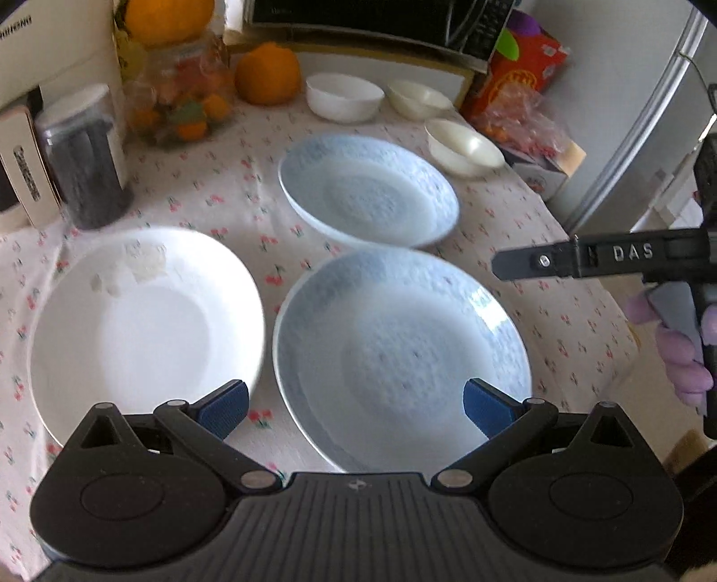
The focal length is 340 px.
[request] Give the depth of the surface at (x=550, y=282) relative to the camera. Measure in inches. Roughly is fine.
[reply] about 13 in
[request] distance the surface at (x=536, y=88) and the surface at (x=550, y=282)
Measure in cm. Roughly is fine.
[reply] about 72 cm
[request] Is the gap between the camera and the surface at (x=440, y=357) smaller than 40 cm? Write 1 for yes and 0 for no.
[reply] 1
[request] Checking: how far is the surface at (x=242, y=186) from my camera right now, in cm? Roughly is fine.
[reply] about 29 cm
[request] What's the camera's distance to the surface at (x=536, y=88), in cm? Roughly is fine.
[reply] about 67 cm
